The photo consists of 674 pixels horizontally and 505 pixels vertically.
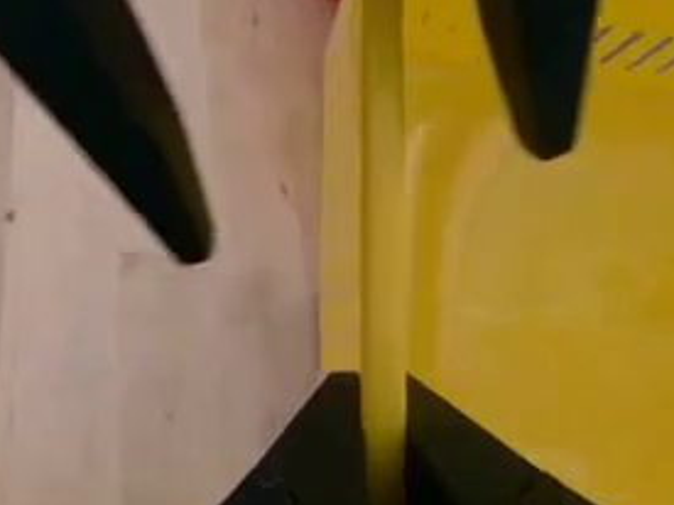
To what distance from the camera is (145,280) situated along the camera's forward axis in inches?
12.86

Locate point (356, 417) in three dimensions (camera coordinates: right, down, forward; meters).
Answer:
(0.002, 0.018, 0.088)

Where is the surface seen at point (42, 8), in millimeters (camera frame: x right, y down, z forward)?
(-26, -22, 69)

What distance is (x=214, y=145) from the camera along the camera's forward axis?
1.253 ft

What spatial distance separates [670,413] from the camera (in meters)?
0.198

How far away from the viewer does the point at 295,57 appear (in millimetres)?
444

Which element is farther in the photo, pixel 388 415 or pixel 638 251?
pixel 638 251

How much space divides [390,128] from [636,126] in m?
0.133

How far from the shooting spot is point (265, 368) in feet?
1.116

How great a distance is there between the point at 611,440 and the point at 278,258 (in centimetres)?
20.7

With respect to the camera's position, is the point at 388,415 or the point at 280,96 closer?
the point at 388,415

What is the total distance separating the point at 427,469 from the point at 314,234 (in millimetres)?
318

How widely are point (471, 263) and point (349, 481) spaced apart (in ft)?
0.389

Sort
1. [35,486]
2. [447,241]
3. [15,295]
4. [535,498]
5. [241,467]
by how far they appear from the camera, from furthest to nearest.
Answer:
1. [241,467]
2. [15,295]
3. [35,486]
4. [447,241]
5. [535,498]

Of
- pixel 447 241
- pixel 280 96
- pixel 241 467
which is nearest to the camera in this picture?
pixel 447 241

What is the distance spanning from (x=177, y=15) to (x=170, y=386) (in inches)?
7.94

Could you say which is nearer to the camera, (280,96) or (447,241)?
(447,241)

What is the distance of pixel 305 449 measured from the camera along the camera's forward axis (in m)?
0.078

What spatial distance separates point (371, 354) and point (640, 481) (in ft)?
0.427

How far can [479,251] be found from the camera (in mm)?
187

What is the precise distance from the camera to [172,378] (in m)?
0.313

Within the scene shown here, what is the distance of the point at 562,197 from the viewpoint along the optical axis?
19.7 centimetres

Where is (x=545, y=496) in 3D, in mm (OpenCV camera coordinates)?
(18, 21, 70)
